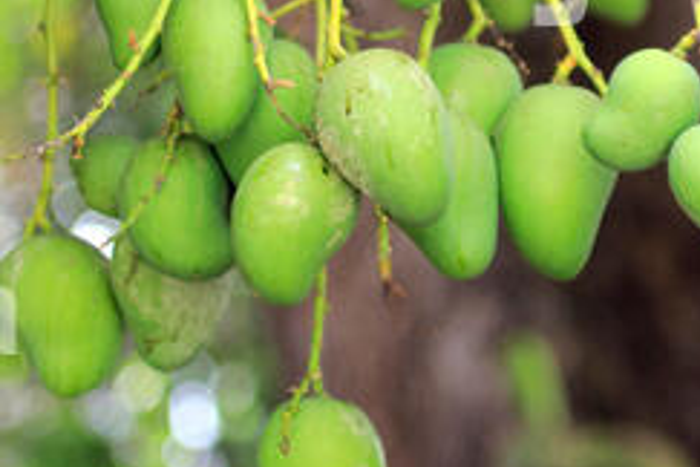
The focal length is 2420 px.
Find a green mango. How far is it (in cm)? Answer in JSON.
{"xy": [551, 180], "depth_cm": 107.8}
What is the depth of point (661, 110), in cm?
103.7
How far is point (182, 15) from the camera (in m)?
1.061
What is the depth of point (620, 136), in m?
1.046
